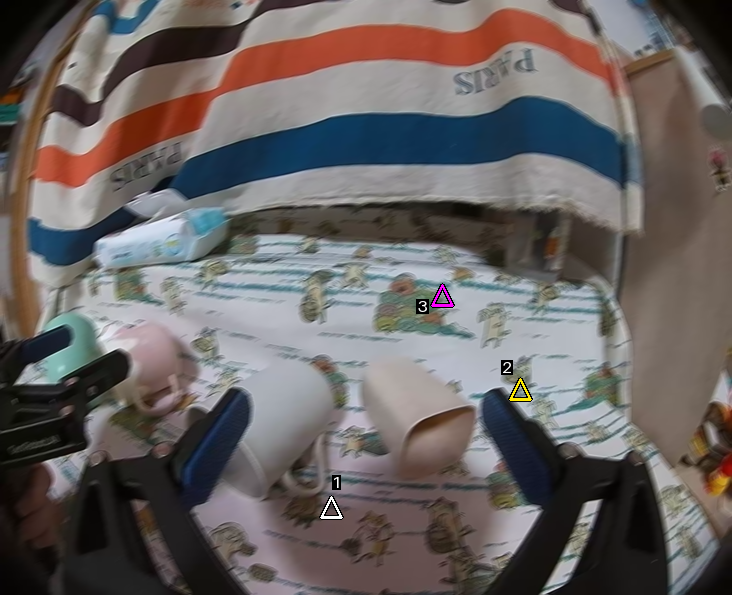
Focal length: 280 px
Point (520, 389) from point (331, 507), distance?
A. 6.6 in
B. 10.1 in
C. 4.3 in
B

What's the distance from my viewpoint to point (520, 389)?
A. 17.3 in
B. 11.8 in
B

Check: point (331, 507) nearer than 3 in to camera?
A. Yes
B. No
B

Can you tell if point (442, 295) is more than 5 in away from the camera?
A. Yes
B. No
A

